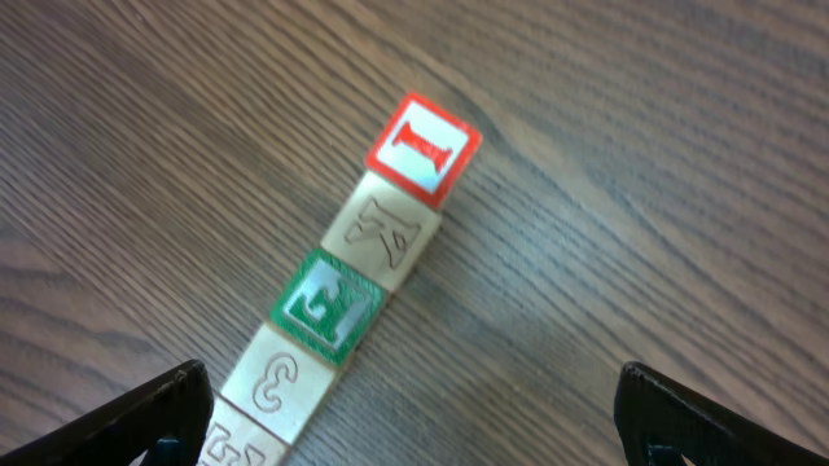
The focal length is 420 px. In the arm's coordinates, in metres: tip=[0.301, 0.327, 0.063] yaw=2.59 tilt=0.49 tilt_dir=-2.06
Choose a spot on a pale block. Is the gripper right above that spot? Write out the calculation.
Pale block: pixel (280, 381)
Spot straight below the gripper: (417, 330)
Error right in the image ≈ -0.044 m
Error up in the image ≈ -0.012 m
Image right, in the arm's axes = (cos(yaw), sin(yaw)) = (cos(2.59), sin(2.59)) = (-0.852, 0.524)
Image up, in the arm's axes = (-sin(yaw), cos(yaw)) = (-0.524, -0.852)
Move = error right · image right + error up · image up = -0.044 · (-0.852, 0.524) + (-0.012) · (-0.524, -0.852) = (0.044, -0.013) m
Target = tip + move = (0.301, 0.327) + (0.044, -0.013) = (0.345, 0.314) m
Distance to move = √(0.044² + (-0.013)²) = 0.046 m
Lined up (within 0.02 m)? 0.046 ≥ 0.02, so no
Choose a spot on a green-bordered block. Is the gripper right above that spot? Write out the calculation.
Green-bordered block: pixel (329, 303)
Spot straight below the gripper: (417, 330)
Error right in the image ≈ -0.029 m
Error up in the image ≈ 0.014 m
Image right, in the arm's axes = (cos(yaw), sin(yaw)) = (cos(2.59), sin(2.59)) = (-0.852, 0.524)
Image up, in the arm's axes = (-sin(yaw), cos(yaw)) = (-0.524, -0.852)
Move = error right · image right + error up · image up = -0.029 · (-0.852, 0.524) + 0.014 · (-0.524, -0.852) = (0.017, -0.027) m
Target = tip + move = (0.301, 0.327) + (0.017, -0.027) = (0.318, 0.300) m
Distance to move = √(0.017² + (-0.027)²) = 0.032 m
Lined up (within 0.02 m)? 0.032 ≥ 0.02, so no
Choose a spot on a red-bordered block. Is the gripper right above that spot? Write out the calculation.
Red-bordered block: pixel (428, 144)
Spot straight below the gripper: (417, 330)
Error right in the image ≈ 0.004 m
Error up in the image ≈ 0.066 m
Image right, in the arm's axes = (cos(yaw), sin(yaw)) = (cos(2.59), sin(2.59)) = (-0.852, 0.524)
Image up, in the arm's axes = (-sin(yaw), cos(yaw)) = (-0.524, -0.852)
Move = error right · image right + error up · image up = 0.004 · (-0.852, 0.524) + 0.066 · (-0.524, -0.852) = (-0.038, -0.054) m
Target = tip + move = (0.301, 0.327) + (-0.038, -0.054) = (0.263, 0.273) m
Distance to move = √((-0.038)² + (-0.054)²) = 0.066 m
Lined up (within 0.02 m)? 0.066 ≥ 0.02, so no
